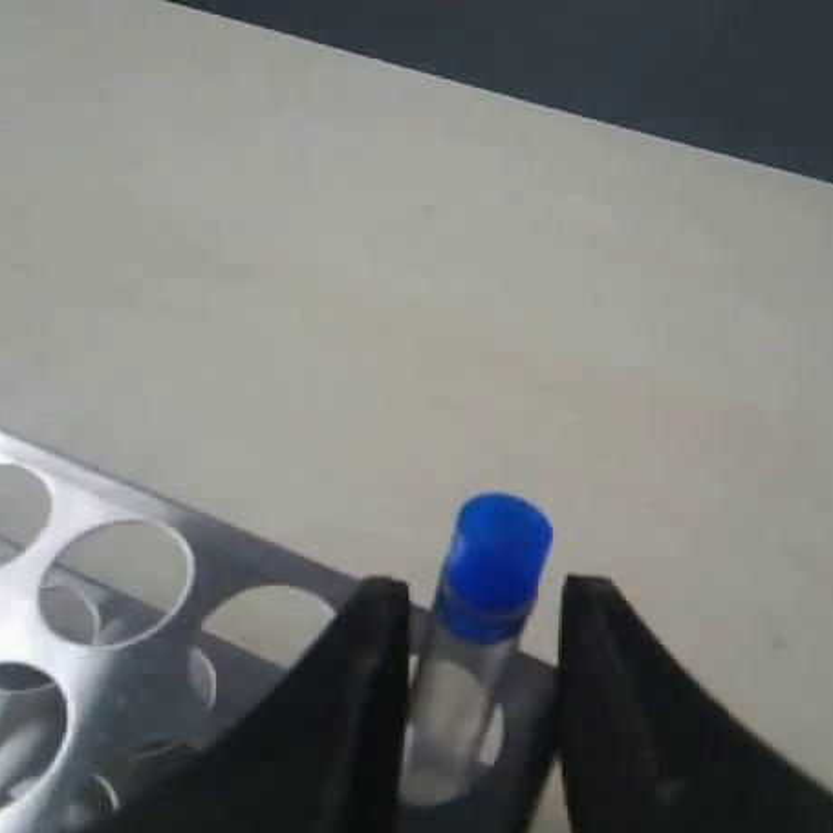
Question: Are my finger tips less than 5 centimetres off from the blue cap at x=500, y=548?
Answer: Yep

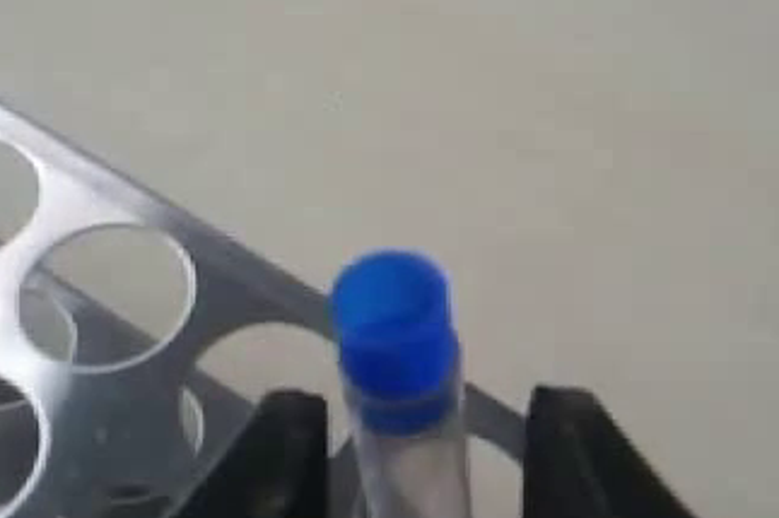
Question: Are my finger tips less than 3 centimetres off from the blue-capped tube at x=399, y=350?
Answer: Yep

